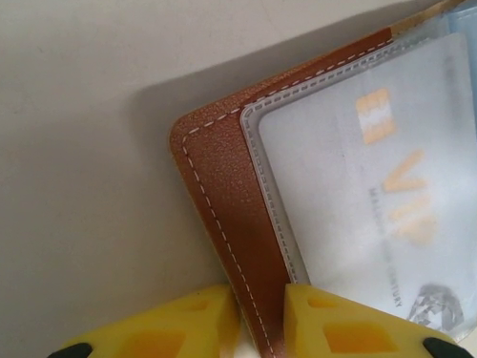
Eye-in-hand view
In comparison with the brown card holder at (209, 149), is the white VIP credit card at (370, 157) positioned left or right in the photo? -> right
What's the vertical direction in the image for the gripper to retreat from the brown card holder at (209, 149)? -> down
